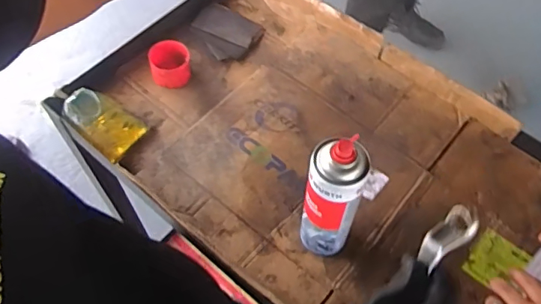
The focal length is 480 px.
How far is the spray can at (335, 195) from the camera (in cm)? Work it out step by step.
Opposite edges: (345, 138), (325, 256)
Physical size ≈ 14.7 cm
Size in the image = √((345 − 325)² + (256 − 138)²) = 120 px
Depth = focal length × physical size / size in the image = 480 × 14.7 / 120 = 58.8 cm
